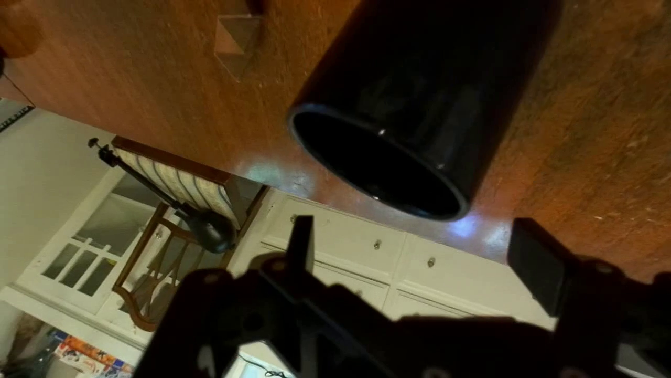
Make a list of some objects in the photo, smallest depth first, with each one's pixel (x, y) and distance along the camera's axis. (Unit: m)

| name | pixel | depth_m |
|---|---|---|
| white cabinet | [471, 283] | 1.582 |
| wooden chair | [147, 293] | 1.620 |
| white cabinet | [367, 249] | 1.691 |
| white cabinet | [79, 267] | 1.766 |

